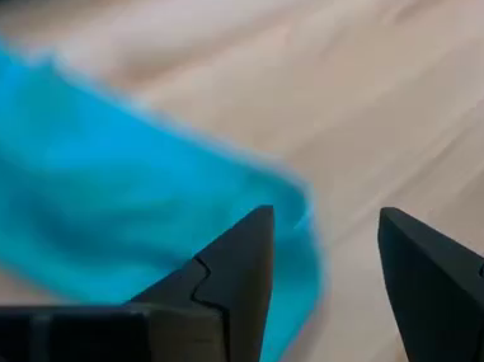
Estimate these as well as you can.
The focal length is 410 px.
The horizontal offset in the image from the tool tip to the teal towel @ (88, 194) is 12.6 centimeters left.
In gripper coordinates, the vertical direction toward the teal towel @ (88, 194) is down.
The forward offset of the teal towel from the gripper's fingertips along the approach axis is 11.0 centimeters.
